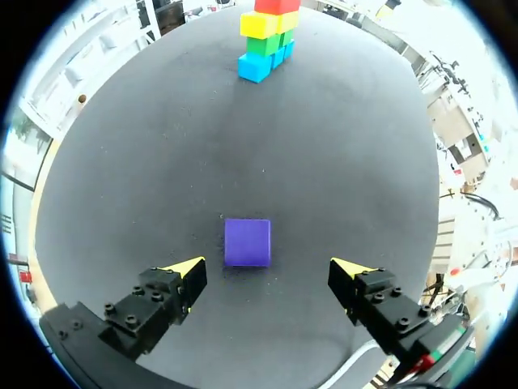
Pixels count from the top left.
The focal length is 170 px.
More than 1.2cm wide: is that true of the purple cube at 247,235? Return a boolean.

true

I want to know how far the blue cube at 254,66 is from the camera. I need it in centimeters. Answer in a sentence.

In this image, the depth of the blue cube at 254,66 is roughly 15.4cm.

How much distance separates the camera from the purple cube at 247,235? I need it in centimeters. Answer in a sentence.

As far as I can tell, the purple cube at 247,235 is 10.7cm from the camera.

